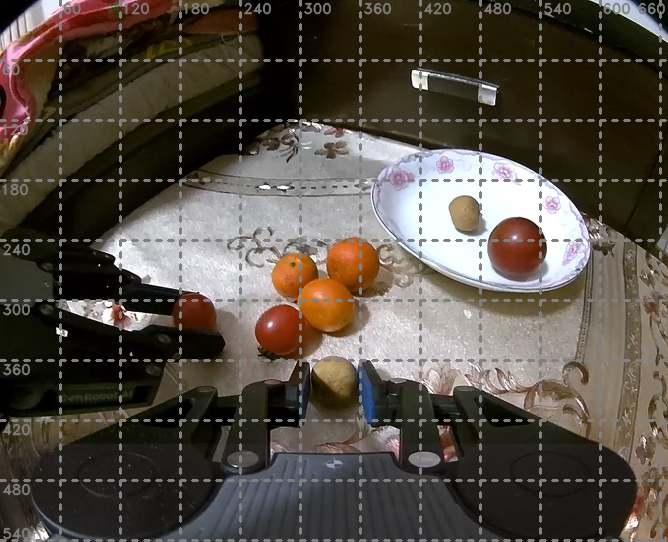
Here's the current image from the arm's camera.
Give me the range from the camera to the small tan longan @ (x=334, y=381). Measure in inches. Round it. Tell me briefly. Roughly 5 inches from the viewpoint.
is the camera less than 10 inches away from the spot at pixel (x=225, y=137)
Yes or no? No
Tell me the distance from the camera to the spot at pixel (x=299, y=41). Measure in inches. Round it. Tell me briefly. Estimated at 12 inches.
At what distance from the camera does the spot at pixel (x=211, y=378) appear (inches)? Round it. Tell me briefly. 7 inches.
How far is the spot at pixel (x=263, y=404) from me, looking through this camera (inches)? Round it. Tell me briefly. Roughly 3 inches from the viewpoint.
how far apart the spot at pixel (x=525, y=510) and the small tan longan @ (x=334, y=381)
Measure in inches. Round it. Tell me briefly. Just about 4 inches.
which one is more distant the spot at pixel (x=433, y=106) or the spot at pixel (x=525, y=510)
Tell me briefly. It's the spot at pixel (x=433, y=106).
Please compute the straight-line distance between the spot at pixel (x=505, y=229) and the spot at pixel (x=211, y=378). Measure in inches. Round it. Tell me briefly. Just about 8 inches.
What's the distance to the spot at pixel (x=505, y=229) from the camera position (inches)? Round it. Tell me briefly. Looks like 7 inches.
